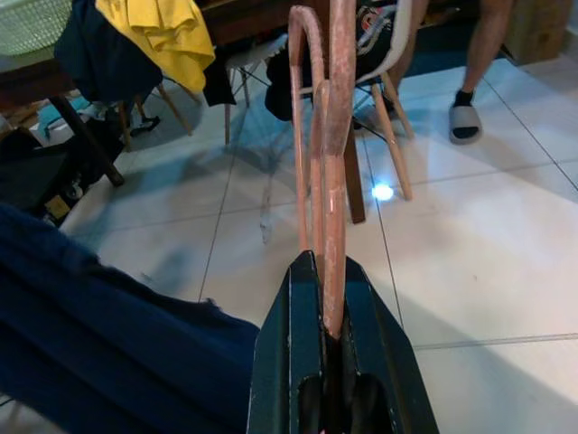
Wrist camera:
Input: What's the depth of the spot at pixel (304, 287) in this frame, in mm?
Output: 81 millimetres.
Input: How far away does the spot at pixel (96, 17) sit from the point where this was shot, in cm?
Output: 70.6 centimetres.
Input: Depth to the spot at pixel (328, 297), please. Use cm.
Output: 7.5 centimetres.
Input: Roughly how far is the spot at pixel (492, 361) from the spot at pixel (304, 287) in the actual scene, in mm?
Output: 902 millimetres.
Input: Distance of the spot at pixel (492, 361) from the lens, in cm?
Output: 80.6 centimetres.
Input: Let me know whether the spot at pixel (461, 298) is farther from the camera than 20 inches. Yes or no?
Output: Yes.
